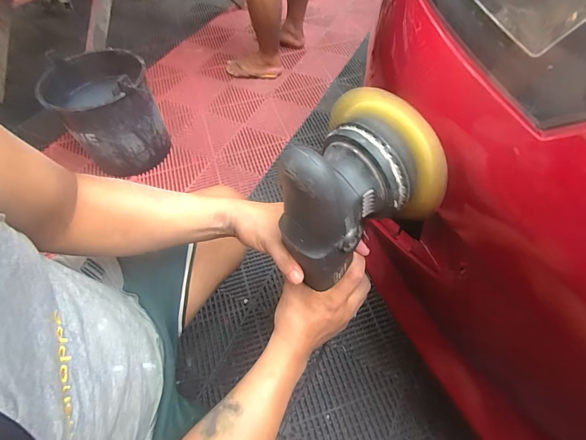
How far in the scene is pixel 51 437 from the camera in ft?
0.81

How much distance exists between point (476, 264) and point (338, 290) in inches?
7.41

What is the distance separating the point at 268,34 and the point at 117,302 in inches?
48.55

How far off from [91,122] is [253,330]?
2.478ft

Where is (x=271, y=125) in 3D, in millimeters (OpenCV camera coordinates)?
(-83, -358, 1253)

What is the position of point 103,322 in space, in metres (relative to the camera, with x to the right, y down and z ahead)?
(-0.214, 0.116, 0.375)

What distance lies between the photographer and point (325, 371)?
2.460 ft

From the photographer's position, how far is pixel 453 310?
0.46 metres

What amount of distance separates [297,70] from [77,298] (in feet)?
4.57

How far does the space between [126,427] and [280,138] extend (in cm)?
101.6

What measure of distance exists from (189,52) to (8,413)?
178.3cm

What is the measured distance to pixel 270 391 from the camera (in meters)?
0.37

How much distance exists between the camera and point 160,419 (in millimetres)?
408

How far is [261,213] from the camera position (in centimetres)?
41.3

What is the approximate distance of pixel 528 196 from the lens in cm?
43.2

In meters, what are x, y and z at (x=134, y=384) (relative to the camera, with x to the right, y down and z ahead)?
(-0.182, 0.188, 0.379)

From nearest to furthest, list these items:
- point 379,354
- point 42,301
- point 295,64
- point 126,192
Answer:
1. point 42,301
2. point 126,192
3. point 379,354
4. point 295,64

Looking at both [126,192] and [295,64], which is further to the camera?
[295,64]

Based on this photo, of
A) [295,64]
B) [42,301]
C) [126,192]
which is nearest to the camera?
[42,301]

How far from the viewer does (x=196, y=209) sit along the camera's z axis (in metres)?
0.42

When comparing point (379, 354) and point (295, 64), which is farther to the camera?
point (295, 64)

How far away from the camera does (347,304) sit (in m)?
0.41
